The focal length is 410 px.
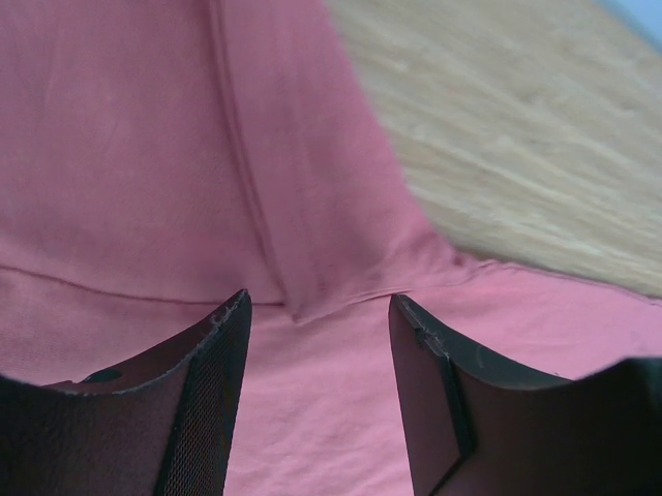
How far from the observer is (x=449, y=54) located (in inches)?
6.49

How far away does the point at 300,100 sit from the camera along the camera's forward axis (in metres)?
0.145

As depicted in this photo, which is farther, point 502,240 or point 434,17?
point 502,240

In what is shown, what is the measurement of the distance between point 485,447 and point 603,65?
0.215 meters

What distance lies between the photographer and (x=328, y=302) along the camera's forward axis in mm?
168

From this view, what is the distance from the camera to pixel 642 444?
0.037 meters

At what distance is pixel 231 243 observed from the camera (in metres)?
0.152

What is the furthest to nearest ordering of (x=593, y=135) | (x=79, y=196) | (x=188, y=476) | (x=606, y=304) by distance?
(x=606, y=304) > (x=593, y=135) > (x=79, y=196) > (x=188, y=476)

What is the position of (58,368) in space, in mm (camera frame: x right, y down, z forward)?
(-95, 41, 140)

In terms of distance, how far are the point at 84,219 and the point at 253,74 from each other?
74 millimetres

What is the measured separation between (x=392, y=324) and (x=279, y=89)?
0.298 feet

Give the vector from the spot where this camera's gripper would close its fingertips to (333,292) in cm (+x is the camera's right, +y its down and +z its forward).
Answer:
(0.4, -0.1, 1.8)

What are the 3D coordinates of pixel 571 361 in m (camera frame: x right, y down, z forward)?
(0.157, 0.073, 0.263)

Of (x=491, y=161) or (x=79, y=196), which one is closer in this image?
(x=79, y=196)

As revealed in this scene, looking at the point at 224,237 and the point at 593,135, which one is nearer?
the point at 224,237

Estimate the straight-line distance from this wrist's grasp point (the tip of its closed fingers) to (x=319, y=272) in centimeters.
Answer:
1.7

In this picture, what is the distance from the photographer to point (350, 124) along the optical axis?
0.154 meters

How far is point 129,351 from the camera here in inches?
5.83

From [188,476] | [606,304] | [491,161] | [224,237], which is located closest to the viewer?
[188,476]

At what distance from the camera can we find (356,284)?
0.169 metres

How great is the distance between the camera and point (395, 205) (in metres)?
0.168

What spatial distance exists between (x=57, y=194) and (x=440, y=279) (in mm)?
155

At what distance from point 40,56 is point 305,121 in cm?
8.1

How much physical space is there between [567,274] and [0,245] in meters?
0.265

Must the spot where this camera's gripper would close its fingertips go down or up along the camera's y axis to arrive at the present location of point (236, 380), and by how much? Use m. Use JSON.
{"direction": "down", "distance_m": 0.021}

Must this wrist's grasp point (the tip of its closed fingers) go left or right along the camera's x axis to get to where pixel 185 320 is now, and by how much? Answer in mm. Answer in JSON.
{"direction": "left", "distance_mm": 52}

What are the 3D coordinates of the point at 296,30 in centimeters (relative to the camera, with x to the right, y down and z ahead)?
(-1.2, -7.6, 14.0)
